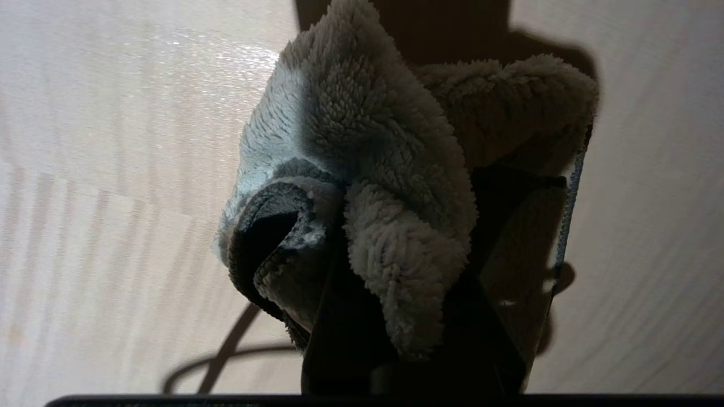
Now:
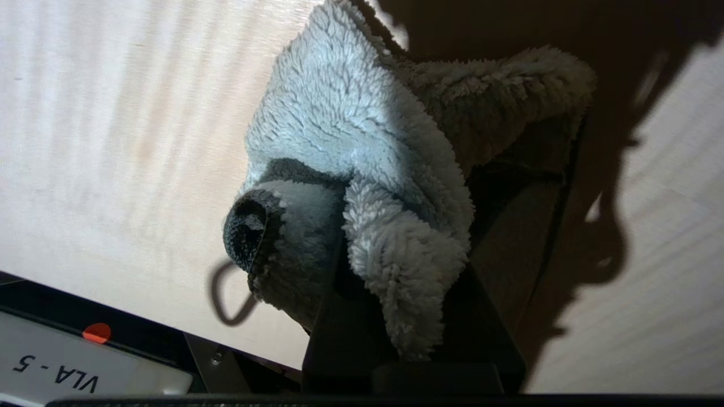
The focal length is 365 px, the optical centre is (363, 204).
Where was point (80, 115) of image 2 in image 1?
out of view
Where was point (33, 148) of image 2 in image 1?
out of view
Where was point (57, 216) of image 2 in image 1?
out of view
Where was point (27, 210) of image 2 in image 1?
out of view
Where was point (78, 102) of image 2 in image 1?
out of view
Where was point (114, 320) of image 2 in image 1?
out of view
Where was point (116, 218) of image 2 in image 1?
out of view
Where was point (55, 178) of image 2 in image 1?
out of view
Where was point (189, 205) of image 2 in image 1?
[50, 380]
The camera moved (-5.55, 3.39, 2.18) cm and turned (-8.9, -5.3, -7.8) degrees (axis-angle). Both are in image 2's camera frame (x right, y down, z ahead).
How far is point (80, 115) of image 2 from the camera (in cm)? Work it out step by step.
In image 1: out of view, so can't triangulate
Depth ≈ 14.4 cm
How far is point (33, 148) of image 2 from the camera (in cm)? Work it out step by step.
In image 1: out of view, so can't triangulate
Depth ≈ 15.5 cm
